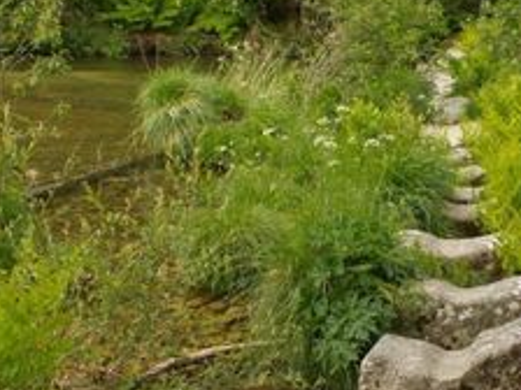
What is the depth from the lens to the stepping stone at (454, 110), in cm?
1147.7
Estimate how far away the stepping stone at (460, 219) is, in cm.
755.1
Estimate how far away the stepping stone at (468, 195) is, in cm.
794.5
